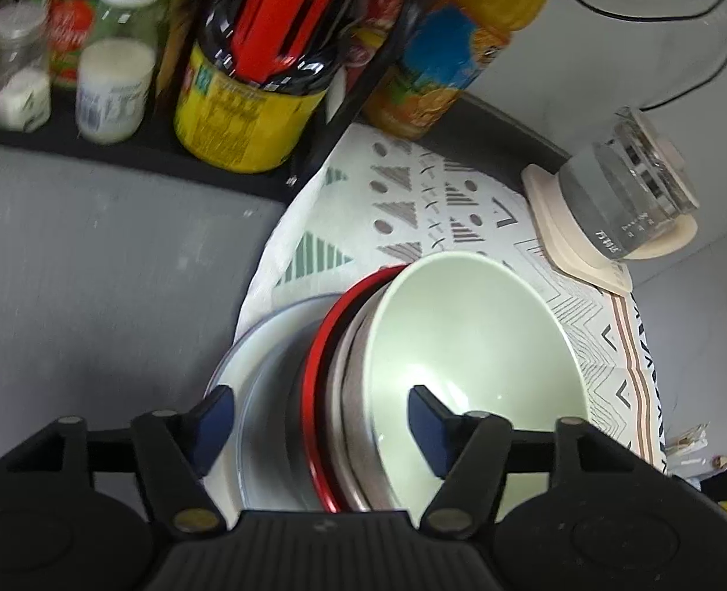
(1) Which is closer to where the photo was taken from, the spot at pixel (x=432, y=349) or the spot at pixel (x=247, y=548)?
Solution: the spot at pixel (x=247, y=548)
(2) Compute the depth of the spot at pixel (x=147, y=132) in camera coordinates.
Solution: 10.8 inches
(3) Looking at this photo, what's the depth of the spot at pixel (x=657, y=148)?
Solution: 14.6 inches
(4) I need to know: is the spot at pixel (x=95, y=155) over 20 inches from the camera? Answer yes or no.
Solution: no
